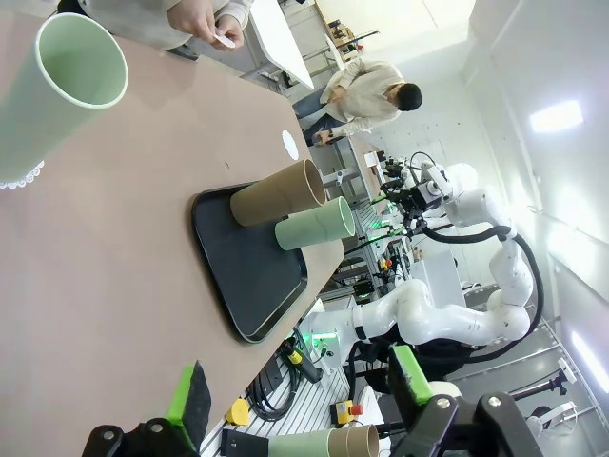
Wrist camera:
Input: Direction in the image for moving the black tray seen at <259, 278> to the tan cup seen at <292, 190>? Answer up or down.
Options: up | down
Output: up
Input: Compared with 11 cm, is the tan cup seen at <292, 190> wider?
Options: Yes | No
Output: No
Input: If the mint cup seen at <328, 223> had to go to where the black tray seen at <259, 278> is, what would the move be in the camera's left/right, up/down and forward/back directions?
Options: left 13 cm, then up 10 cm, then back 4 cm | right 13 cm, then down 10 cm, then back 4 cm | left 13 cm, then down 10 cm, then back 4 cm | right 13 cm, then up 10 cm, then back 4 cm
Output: left 13 cm, then down 10 cm, then back 4 cm
